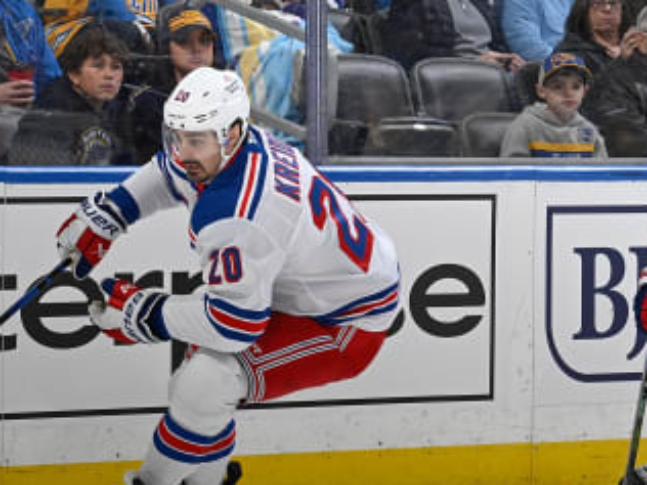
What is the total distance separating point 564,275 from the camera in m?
10.1

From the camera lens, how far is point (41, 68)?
30.4ft

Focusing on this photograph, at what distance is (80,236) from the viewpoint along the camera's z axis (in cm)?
862

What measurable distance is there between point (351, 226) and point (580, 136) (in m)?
1.94

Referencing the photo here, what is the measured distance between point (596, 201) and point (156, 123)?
144 centimetres

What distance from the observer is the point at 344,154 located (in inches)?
387

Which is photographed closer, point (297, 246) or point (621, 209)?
point (297, 246)

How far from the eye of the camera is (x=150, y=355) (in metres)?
9.33

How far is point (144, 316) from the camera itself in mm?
8046

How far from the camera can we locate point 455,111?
33.0 ft

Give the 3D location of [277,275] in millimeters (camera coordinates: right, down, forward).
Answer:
(-110, 78, 8414)

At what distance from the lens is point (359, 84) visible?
985cm

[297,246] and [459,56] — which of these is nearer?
[297,246]

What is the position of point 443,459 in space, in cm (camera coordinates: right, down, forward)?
(34, 61, 993)

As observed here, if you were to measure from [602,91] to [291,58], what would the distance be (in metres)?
1.12

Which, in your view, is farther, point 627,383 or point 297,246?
point 627,383

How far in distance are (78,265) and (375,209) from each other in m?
1.35

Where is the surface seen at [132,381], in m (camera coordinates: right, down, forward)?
(-0.51, 0.37, 9.32)

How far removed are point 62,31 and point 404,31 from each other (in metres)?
1.11

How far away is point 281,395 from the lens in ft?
28.5

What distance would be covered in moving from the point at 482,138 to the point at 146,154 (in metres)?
1.13
